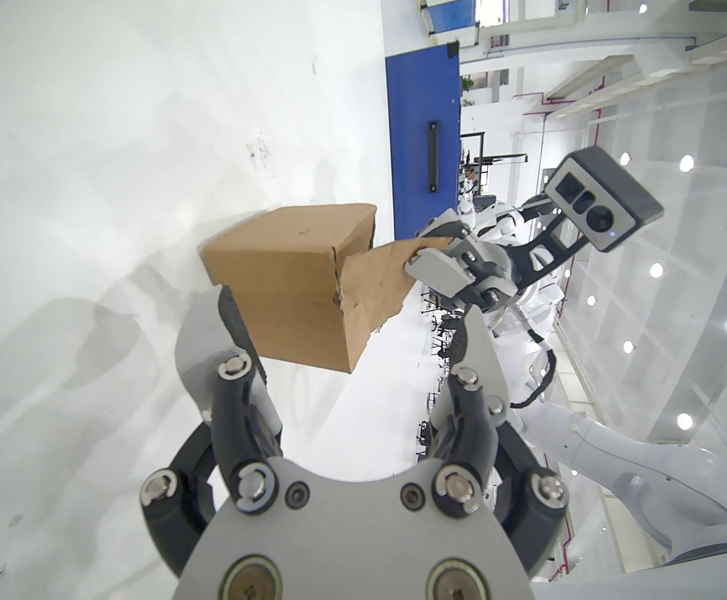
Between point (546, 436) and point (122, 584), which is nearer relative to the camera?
point (122, 584)

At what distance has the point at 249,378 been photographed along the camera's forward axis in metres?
0.082

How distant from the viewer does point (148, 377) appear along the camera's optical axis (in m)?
0.130

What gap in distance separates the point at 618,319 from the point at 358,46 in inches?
305.96

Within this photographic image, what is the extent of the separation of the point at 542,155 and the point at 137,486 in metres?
8.234

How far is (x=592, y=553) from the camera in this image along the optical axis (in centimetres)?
421.6

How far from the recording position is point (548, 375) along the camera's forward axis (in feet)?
0.842

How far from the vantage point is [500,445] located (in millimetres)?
78

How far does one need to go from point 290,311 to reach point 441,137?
57.2 cm

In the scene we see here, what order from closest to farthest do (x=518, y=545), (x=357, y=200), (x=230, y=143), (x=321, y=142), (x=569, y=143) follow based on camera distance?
(x=518, y=545)
(x=230, y=143)
(x=321, y=142)
(x=357, y=200)
(x=569, y=143)

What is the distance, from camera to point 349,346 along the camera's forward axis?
160 mm

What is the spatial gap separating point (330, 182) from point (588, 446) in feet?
1.762

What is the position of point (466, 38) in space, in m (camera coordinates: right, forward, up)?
(2.030, 4.561, 4.832)

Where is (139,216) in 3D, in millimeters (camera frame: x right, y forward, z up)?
(-100, 122, 42)

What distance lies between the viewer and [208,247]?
0.150 meters

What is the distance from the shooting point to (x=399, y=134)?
0.553m

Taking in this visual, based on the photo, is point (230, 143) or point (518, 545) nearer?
point (518, 545)

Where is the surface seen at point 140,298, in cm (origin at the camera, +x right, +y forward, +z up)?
(-10.1, 12.5, 0.4)

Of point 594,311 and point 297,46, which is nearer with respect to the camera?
point 297,46

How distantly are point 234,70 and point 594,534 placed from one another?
714.5 centimetres

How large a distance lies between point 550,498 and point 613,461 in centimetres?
49.0

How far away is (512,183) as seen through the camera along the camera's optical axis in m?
5.951

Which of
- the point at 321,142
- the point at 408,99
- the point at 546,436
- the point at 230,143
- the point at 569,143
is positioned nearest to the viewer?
the point at 230,143
